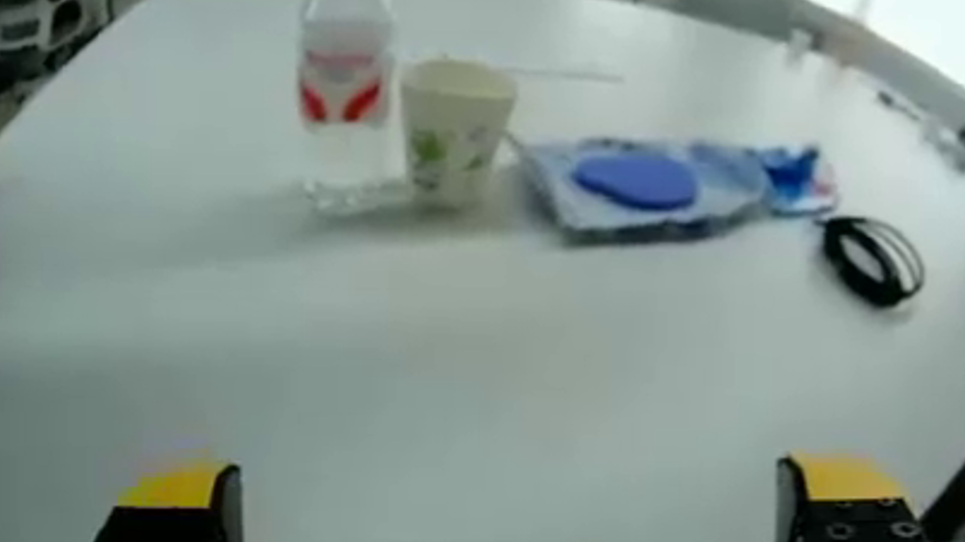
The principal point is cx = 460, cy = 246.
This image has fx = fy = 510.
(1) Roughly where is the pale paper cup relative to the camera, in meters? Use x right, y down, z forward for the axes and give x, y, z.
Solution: (-0.020, -0.083, 0.277)
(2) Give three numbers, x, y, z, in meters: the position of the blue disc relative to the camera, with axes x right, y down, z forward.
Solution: (0.126, -0.053, 0.381)
